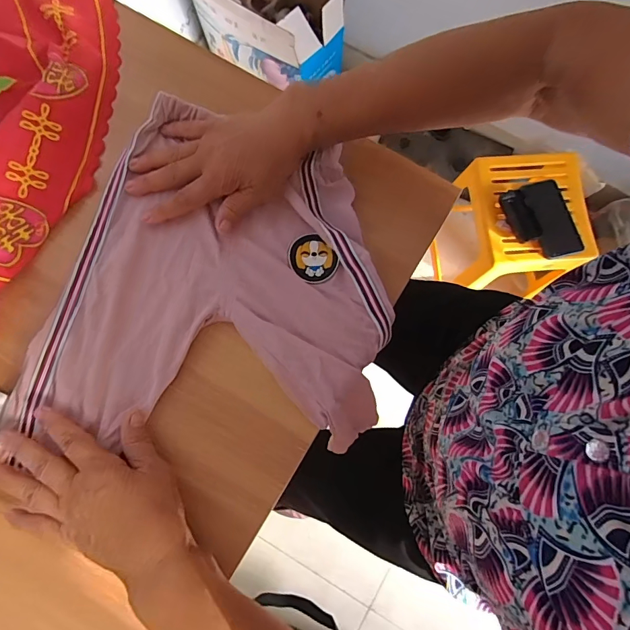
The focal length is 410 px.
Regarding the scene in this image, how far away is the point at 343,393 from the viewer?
0.367 m

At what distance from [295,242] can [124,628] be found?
35.4 centimetres

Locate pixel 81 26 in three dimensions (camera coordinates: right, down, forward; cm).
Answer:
(-24.6, -30.3, 43.4)

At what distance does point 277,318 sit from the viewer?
371 millimetres

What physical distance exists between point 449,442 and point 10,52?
0.588 meters

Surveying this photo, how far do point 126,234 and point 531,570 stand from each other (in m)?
0.413

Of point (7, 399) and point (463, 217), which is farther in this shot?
point (463, 217)

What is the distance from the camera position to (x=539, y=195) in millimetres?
834

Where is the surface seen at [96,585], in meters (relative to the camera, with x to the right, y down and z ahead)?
(-0.181, 0.224, 0.343)

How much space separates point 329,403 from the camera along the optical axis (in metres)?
0.361

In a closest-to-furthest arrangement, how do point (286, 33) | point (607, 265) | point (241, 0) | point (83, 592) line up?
point (607, 265) < point (83, 592) < point (286, 33) < point (241, 0)

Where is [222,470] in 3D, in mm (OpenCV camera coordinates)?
(-80, 135, 359)

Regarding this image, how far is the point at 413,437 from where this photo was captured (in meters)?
0.529

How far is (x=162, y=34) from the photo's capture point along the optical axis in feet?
1.454

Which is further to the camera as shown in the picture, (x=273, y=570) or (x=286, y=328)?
(x=273, y=570)

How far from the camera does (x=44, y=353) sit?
0.370 m

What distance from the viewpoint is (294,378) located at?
1.188ft

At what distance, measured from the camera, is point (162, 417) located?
0.362 meters

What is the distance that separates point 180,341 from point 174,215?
0.391 feet

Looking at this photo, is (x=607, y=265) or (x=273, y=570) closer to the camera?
(x=607, y=265)

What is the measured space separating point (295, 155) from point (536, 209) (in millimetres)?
659

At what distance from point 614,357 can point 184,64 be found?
0.476 metres

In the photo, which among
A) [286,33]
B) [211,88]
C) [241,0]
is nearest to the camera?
[211,88]
